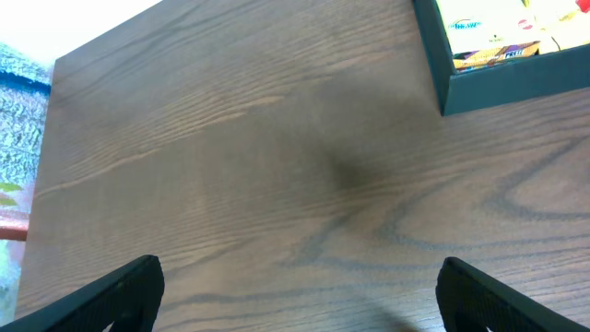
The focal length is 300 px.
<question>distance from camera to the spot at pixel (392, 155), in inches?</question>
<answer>13.7 in or so.</answer>
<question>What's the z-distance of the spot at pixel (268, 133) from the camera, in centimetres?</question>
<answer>Roughly 41.5 cm.</answer>
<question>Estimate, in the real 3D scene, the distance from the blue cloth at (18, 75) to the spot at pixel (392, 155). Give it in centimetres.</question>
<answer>Around 72.4 cm, point to point.</answer>
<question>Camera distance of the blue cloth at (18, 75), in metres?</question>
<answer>Maybe 0.587 m.</answer>
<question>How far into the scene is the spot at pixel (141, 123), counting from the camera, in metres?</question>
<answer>Maybe 0.510 m.</answer>
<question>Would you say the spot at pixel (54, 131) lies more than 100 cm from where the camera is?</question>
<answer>no</answer>
